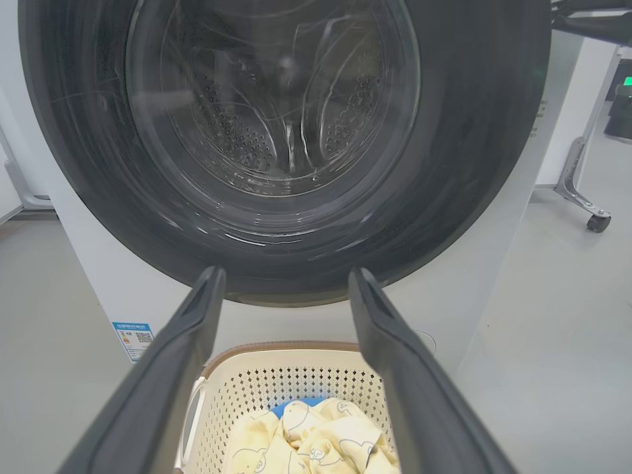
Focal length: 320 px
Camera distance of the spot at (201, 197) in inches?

15.9 inches.

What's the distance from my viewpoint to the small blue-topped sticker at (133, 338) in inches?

21.0 inches.

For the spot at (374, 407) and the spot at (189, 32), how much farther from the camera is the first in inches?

7.2 inches.

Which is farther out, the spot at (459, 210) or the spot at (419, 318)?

The spot at (419, 318).

